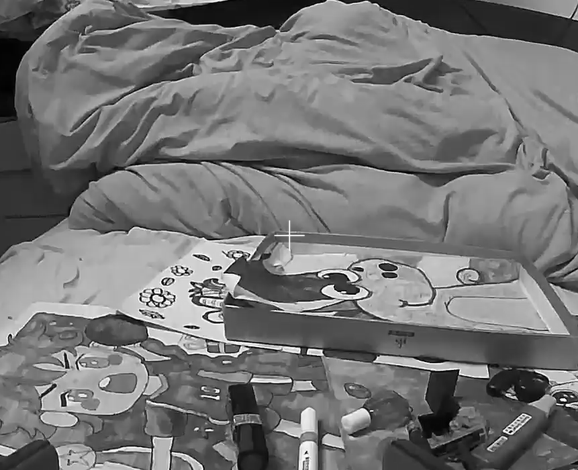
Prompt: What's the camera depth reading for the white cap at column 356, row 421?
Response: Approx. 33.9 cm

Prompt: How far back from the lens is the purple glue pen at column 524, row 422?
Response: Approx. 32.3 cm

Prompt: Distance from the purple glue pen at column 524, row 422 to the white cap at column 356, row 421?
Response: Approx. 12.9 cm

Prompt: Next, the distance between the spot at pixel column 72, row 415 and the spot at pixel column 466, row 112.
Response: Approx. 69.3 cm

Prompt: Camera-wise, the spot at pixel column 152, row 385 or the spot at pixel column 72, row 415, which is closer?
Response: The spot at pixel column 72, row 415

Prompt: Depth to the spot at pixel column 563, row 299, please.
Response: Approx. 57.7 cm

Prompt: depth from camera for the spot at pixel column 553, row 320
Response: Approx. 48.8 cm

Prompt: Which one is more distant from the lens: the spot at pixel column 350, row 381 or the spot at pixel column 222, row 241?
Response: The spot at pixel column 222, row 241

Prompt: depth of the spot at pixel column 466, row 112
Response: Approx. 74.9 cm

